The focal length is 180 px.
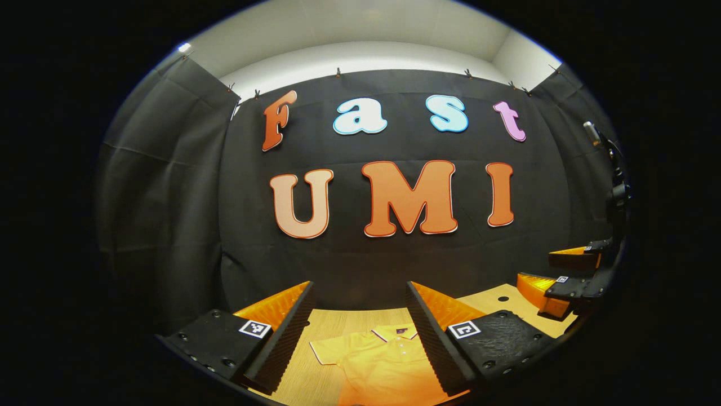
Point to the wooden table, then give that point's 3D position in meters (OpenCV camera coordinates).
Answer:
(338, 318), at (-0.090, 0.531, 0.620)

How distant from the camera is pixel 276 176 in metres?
0.719

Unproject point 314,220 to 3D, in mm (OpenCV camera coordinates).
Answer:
(-179, 62, 688)

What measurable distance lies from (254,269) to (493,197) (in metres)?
1.166

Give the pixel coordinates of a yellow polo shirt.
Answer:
(383, 361)

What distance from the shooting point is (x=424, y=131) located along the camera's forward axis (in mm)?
695

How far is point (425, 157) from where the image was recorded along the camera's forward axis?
2.271 ft

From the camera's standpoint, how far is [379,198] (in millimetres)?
674

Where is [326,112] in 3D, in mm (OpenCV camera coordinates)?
(-155, -510, 741)

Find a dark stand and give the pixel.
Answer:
(617, 192)

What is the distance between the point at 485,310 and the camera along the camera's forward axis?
0.444 m

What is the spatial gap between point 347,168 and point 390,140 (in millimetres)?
228

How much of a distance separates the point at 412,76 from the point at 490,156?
25.13 inches

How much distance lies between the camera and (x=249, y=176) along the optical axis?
733 mm

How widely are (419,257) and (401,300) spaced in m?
0.238

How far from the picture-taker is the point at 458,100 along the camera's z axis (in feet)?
2.292

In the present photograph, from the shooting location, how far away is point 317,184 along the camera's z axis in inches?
27.33
